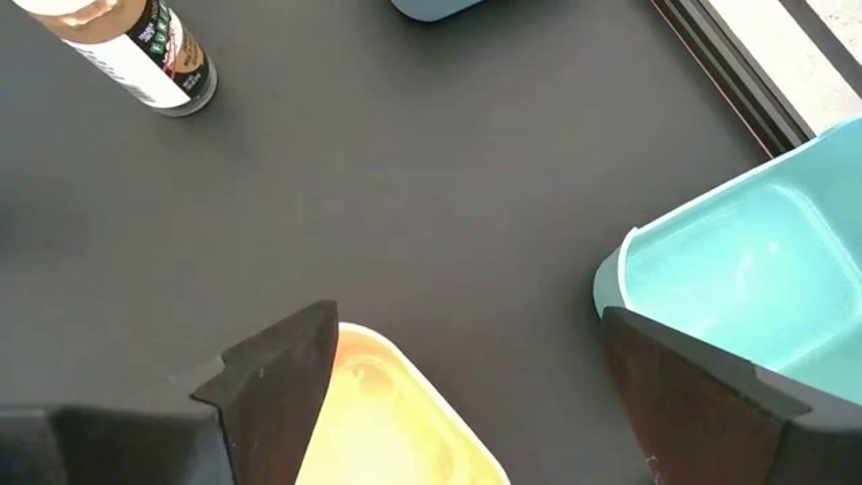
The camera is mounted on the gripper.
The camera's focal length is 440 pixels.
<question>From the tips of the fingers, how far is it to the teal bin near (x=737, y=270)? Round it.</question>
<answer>About 11in</answer>
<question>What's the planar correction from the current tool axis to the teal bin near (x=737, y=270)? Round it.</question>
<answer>8in right, 3in down</answer>
